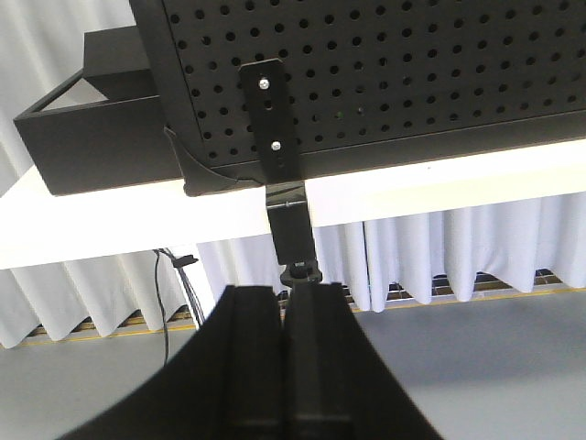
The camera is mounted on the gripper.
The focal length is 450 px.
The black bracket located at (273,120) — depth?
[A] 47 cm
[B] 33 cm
[B] 33 cm
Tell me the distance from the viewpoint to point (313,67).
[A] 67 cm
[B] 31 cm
[B] 31 cm
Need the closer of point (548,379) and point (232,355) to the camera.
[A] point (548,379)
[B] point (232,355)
[B] point (232,355)
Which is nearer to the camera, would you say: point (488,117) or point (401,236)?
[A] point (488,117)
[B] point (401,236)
[A] point (488,117)
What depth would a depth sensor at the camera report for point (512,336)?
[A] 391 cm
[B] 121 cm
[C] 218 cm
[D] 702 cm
[B] 121 cm
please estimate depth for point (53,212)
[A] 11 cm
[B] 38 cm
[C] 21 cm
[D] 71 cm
[B] 38 cm
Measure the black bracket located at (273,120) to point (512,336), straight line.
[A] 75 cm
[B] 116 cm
[B] 116 cm
